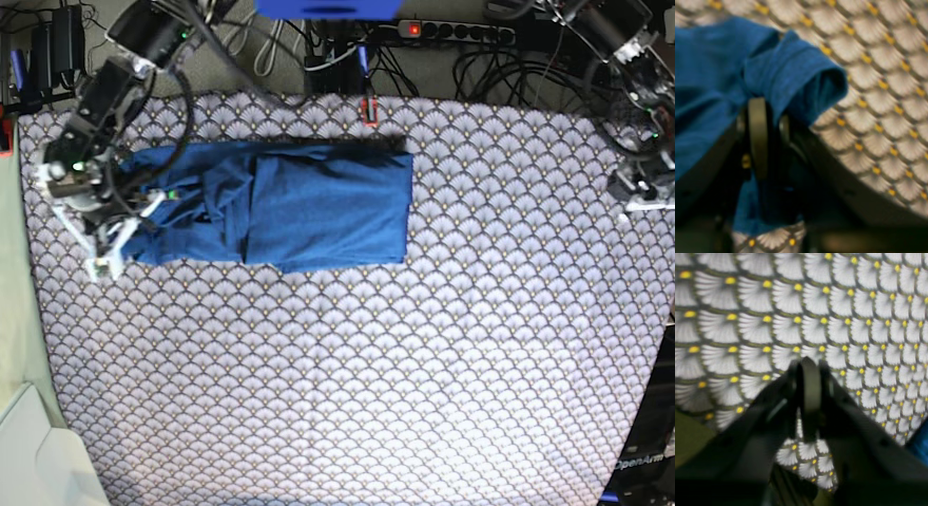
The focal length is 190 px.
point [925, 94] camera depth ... 20.6 cm
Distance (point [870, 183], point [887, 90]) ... 8.9 cm
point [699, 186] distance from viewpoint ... 5.6 cm
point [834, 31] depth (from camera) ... 17.0 cm
